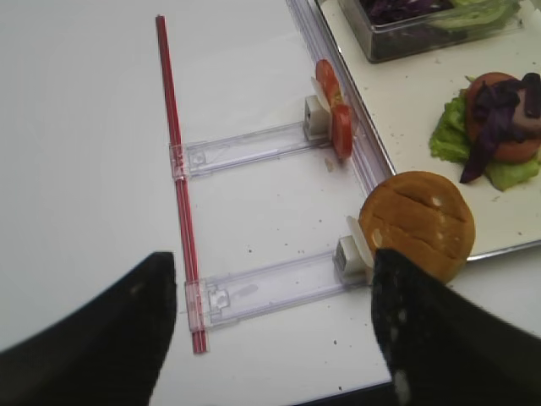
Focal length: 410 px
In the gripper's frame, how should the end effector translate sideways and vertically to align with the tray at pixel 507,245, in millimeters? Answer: right by 188 millimeters / down by 96 millimeters
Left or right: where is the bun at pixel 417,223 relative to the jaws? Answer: right
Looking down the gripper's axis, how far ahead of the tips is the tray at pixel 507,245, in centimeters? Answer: 18.5 centimeters
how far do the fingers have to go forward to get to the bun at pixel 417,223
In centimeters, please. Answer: 15.8 centimeters
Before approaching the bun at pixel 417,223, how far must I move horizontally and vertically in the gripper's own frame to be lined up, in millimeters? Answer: right by 103 millimeters / down by 63 millimeters
